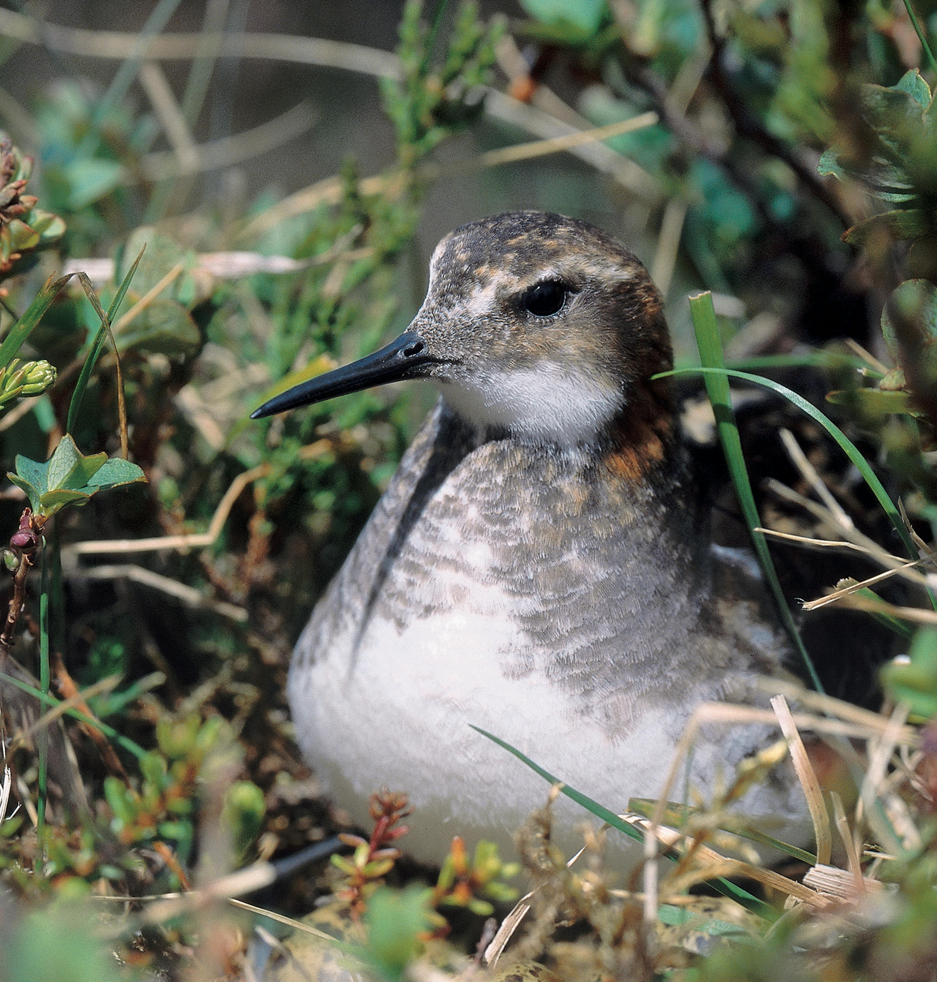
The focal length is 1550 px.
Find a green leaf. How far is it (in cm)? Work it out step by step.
Position in the image: (737, 462)
Endpoints: (692, 297), (819, 691)
Span in the image = √((819 - 692)² + (691 - 297)²) = 414 px
Real span ≈ 4.1 cm
Depth = focal length · real span / span in the image = 1550 · 4.1 / 414 = 15.4 cm
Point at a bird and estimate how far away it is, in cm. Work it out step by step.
Position in the image: (532, 560)
Endpoints: (508, 849), (537, 211)
Span in the image = √((537 - 508)² + (849 - 211)²) = 639 px
Real span ≈ 6.4 cm
Depth = focal length · real span / span in the image = 1550 · 6.4 / 639 = 15.5 cm
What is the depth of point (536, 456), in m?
0.156
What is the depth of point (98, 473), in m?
0.144
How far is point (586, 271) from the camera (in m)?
0.156
